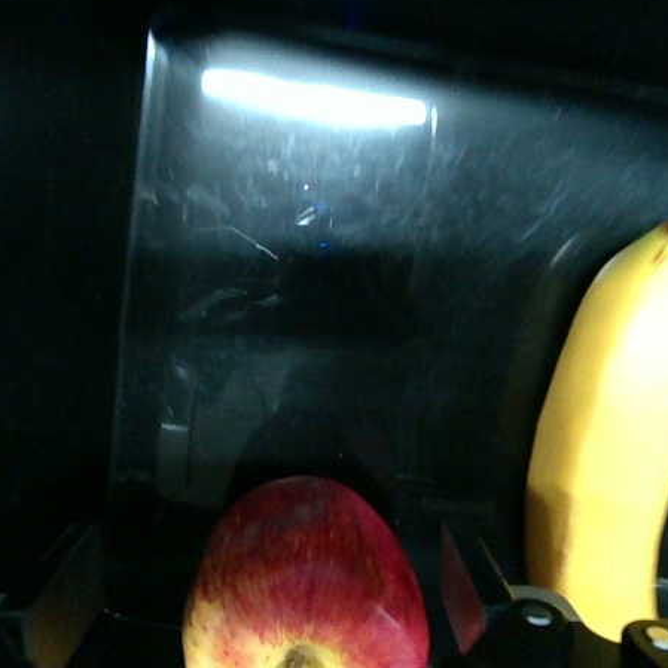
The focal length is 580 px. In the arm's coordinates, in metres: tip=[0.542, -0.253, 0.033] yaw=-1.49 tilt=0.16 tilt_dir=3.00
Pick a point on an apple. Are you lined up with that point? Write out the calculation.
Apple: at (308, 580)
Going straight down, the gripper lands at: (274, 535)
Gap right in the image ≈ 0.010 m
Gap up in the image ≈ -0.004 m
Image right, in the arm's axes = (cos(yaw), sin(yaw)) = (cos(-1.49), sin(-1.49)) = (0.081, -0.997)
Image up, in the arm's axes = (-sin(yaw), cos(yaw)) = (0.997, 0.081)
Move = gap right × image right + gap up × image up = 0.010 × (0.081, -0.997) + (-0.004) × (0.997, 0.081) = (-0.003, -0.010) m
New position = tip + move = (0.542, -0.253) + (-0.003, -0.010) = (0.539, -0.263) m
Distance to move = √((-0.003)² + (-0.010)²) = 0.010 m
Lined up (within 0.02 m)? 0.010 < 0.02, so yes
